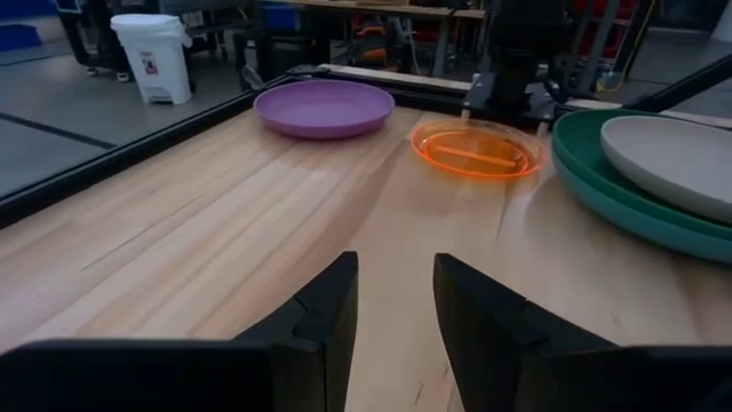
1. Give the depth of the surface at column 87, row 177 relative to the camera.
~0.367 metres
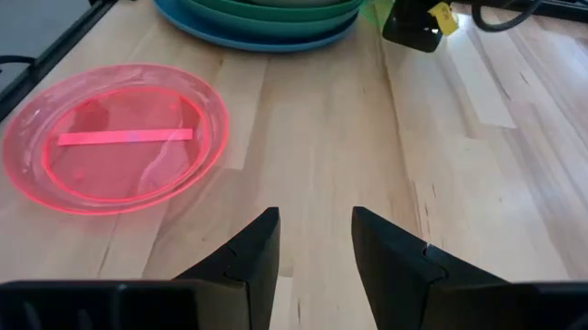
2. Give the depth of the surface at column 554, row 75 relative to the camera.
~0.400 metres
